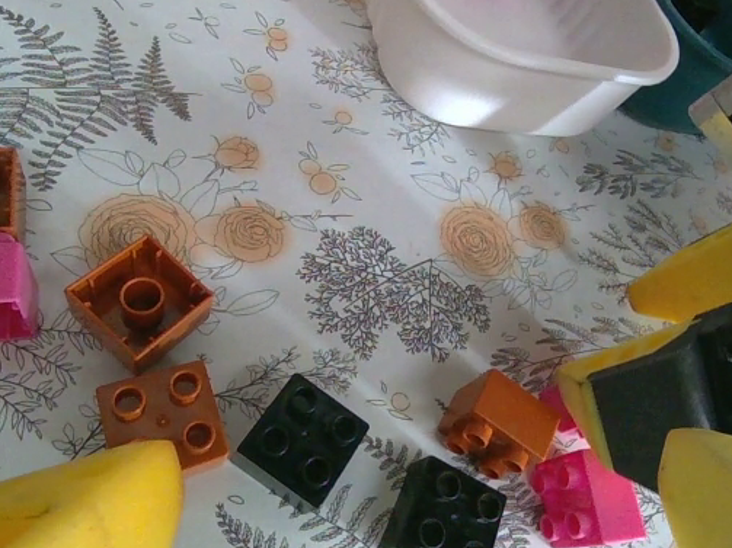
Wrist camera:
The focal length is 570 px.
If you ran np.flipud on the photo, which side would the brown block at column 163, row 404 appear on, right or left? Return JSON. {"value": "left"}
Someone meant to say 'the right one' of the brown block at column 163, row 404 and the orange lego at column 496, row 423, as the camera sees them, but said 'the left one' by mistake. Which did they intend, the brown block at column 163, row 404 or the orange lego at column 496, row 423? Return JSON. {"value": "the orange lego"}
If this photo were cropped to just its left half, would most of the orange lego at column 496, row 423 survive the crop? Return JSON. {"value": "no"}
